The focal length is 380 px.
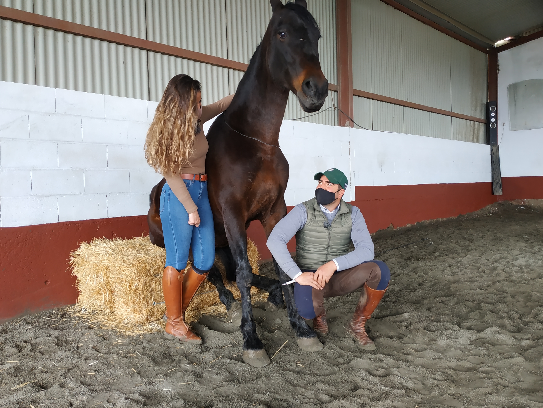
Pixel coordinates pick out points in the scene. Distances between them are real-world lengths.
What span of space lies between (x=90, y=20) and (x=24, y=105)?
0.98m

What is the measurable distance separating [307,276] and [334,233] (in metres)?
0.35

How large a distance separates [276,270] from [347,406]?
37.9 inches

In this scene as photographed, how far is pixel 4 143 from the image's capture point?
2725 mm

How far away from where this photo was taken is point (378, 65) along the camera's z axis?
650 cm

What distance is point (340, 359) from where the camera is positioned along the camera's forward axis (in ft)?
6.64

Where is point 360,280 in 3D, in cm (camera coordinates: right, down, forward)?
(50, 43, 216)

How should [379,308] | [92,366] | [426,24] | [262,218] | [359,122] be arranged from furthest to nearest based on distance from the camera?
1. [426,24]
2. [359,122]
3. [379,308]
4. [262,218]
5. [92,366]

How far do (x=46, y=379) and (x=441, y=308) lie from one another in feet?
8.28

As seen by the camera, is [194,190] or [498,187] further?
[498,187]

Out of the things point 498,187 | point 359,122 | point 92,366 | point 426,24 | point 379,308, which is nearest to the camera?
point 92,366

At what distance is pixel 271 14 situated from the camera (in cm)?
469

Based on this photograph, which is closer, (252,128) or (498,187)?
(252,128)

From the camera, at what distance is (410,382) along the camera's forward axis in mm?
1772

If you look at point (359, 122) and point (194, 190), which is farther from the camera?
point (359, 122)

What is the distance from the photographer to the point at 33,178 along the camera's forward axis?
2870 millimetres

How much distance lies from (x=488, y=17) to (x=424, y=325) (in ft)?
27.5

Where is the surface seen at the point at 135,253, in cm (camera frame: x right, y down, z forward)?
(-98, 35, 275)

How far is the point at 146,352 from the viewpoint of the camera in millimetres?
2138

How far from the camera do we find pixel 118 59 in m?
3.46

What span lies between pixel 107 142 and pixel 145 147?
1.47 meters

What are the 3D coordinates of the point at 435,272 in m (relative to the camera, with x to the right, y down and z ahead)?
(1.63, 0.68, 3.84)

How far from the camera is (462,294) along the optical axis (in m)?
3.14
